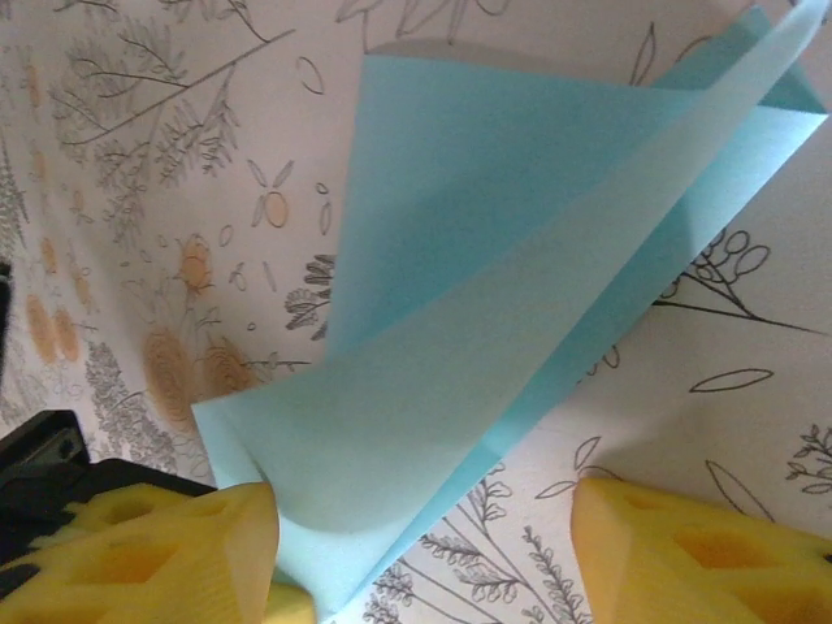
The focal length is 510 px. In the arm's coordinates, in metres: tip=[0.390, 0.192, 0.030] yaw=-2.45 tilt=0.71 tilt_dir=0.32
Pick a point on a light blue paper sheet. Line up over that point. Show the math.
Light blue paper sheet: pixel (510, 237)
Going straight down, the gripper lands at: (472, 471)
Error right in the picture ≈ 0.009 m
Error up in the picture ≈ 0.048 m
Picture right, in the arm's axes = (cos(yaw), sin(yaw)) = (cos(-2.45), sin(-2.45)) = (-0.770, -0.638)
Picture up, in the arm's axes = (-sin(yaw), cos(yaw)) = (0.638, -0.770)
Move = error right × picture right + error up × picture up = 0.009 × (-0.770, -0.638) + 0.048 × (0.638, -0.770) = (0.024, -0.043) m
Target = tip + move = (0.390, 0.192) + (0.024, -0.043) = (0.414, 0.149) m
Length of the move = √(0.024² + (-0.043)²) = 0.049 m
Lined up before the move (within 0.02 m)? 0.049 ≥ 0.02, so no
